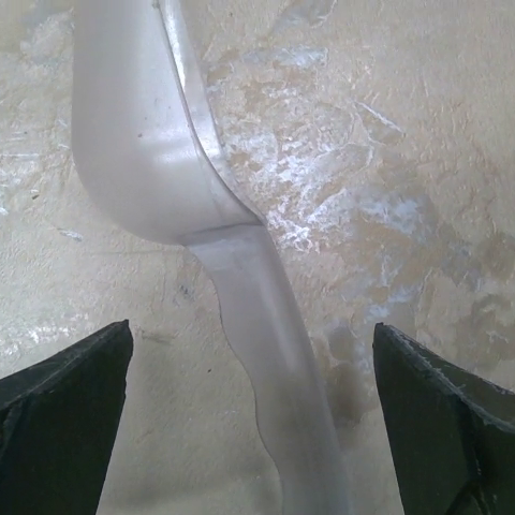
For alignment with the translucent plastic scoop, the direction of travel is left.
